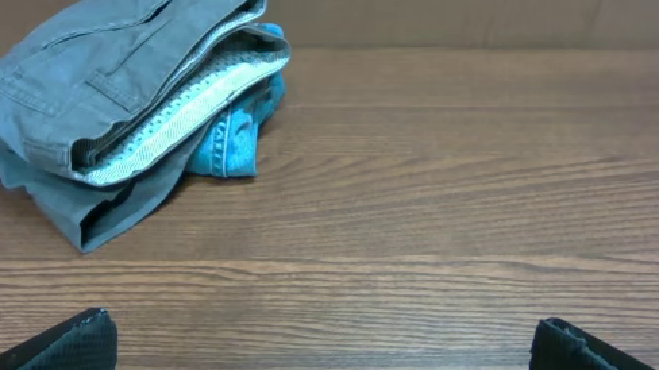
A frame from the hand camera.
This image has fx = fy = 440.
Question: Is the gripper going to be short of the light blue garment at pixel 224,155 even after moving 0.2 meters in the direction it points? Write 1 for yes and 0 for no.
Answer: 1

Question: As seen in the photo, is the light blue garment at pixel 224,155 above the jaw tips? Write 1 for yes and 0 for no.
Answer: 1

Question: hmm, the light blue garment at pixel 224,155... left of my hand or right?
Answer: left

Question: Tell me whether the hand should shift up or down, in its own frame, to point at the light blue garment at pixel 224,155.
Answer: down

